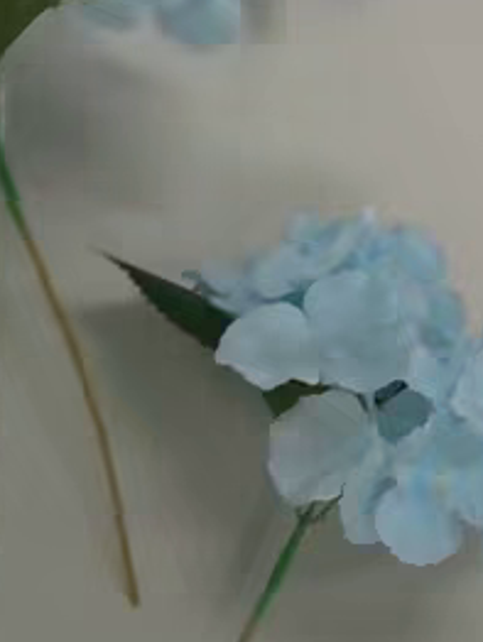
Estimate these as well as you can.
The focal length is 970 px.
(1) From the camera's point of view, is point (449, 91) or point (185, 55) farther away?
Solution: Point (449, 91) is more distant.
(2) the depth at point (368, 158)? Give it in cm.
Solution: It's roughly 45.6 cm from the lens.
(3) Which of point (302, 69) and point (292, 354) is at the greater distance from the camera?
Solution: Point (302, 69) is further away.
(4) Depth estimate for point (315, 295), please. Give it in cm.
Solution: Point (315, 295) sits about 33.5 cm away.
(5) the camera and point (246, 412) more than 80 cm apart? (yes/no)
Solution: No.
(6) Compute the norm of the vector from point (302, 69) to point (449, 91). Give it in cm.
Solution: roughly 9.4 cm
